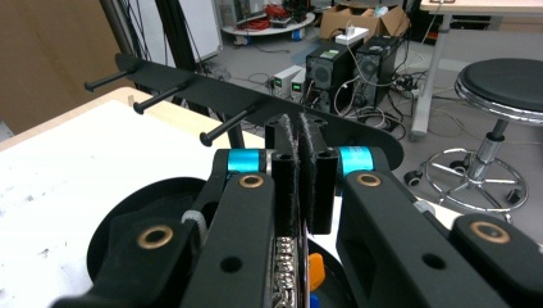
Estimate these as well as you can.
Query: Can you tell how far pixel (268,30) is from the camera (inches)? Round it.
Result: About 102 in.
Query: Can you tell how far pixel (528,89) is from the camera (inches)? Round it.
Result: About 28 in.
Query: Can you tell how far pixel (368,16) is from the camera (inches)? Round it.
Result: About 84 in.
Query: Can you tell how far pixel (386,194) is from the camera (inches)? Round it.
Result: About 3 in.
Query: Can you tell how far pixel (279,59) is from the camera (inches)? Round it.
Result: About 93 in.
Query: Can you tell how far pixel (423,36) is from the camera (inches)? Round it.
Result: About 92 in.
